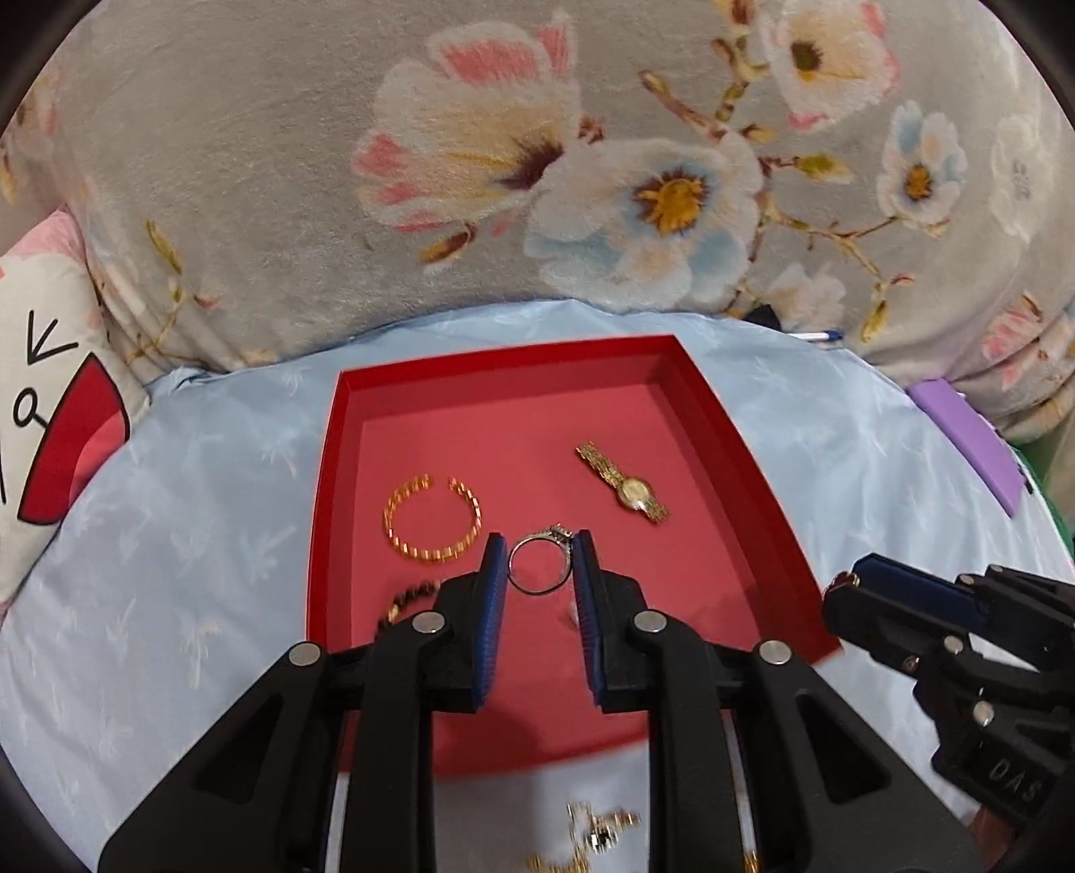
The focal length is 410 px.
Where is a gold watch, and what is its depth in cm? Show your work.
Location: (636, 495)
Opposite edges: (577, 453), (667, 516)
Span in the image = √((667 - 577)² + (516 - 453)²) = 110 px
True span ≈ 7.2 cm
Depth = focal length · true span / span in the image = 410 · 7.2 / 110 = 26.8 cm
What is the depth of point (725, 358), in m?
0.36
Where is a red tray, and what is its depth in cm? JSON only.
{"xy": [502, 420], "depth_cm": 29.4}
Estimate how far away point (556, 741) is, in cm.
16.0
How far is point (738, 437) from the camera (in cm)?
22.7
